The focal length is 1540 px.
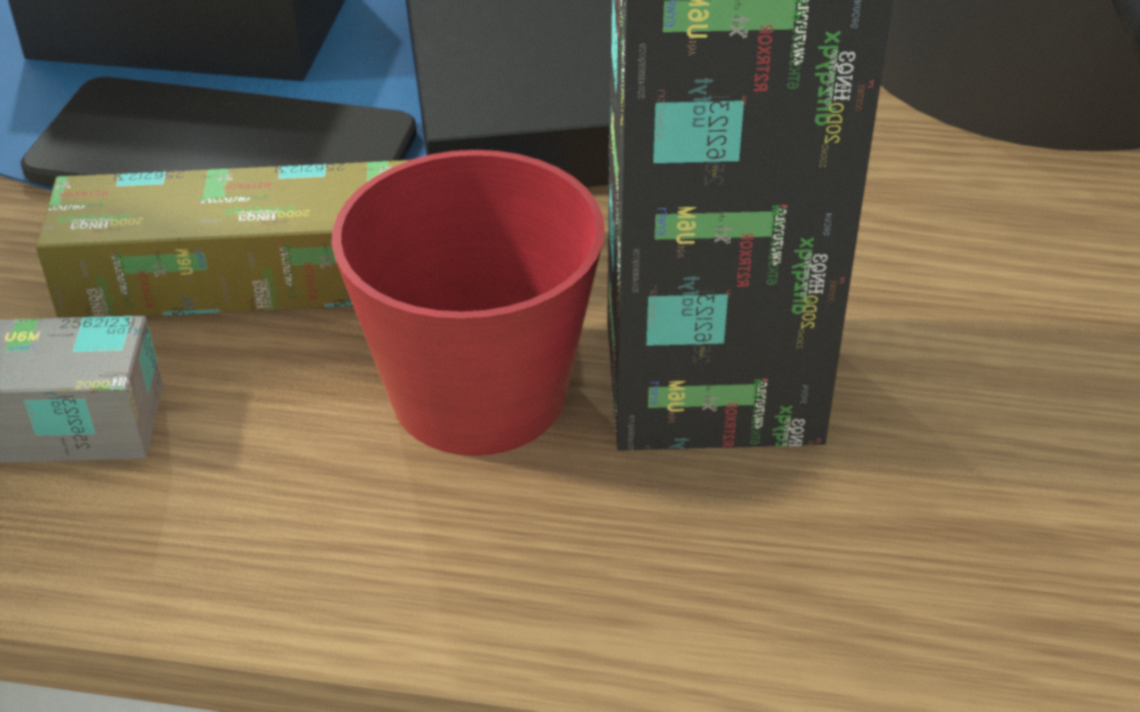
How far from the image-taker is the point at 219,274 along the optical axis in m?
0.583

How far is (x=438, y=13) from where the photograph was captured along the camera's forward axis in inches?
27.64

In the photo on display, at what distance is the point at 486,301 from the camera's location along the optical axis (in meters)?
0.576

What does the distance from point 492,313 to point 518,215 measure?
0.082m

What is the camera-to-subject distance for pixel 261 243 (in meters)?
0.575

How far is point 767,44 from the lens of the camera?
1.419ft

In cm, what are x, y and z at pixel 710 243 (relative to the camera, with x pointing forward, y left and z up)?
(48.0, -4.4, 3.5)

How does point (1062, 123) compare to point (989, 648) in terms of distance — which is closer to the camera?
point (989, 648)

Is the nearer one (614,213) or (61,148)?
(614,213)

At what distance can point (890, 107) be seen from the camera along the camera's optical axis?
27.67 inches

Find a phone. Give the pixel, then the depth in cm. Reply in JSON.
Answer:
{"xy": [207, 132], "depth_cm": 67.4}

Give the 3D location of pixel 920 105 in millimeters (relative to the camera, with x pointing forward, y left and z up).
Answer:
(697, -159, 114)

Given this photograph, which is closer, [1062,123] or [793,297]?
[793,297]

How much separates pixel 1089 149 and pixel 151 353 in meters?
0.408

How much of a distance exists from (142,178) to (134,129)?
0.283 feet

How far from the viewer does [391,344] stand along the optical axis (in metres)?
0.504

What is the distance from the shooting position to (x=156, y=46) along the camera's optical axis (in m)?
0.717

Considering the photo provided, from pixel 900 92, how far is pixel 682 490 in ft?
0.877
